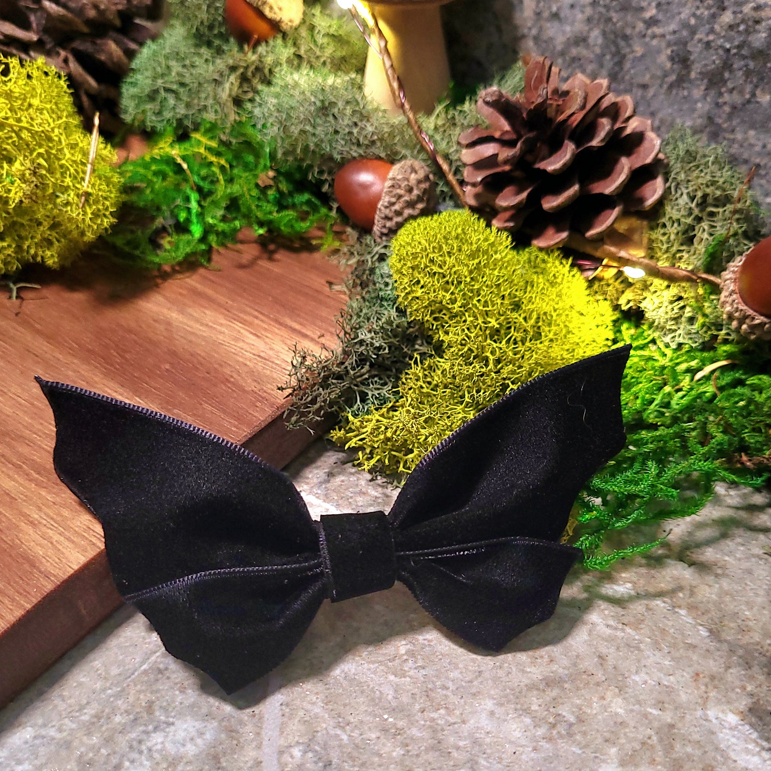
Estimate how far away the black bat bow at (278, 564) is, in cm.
14.6
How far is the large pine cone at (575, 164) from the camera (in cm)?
19.8
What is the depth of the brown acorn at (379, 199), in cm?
20.7
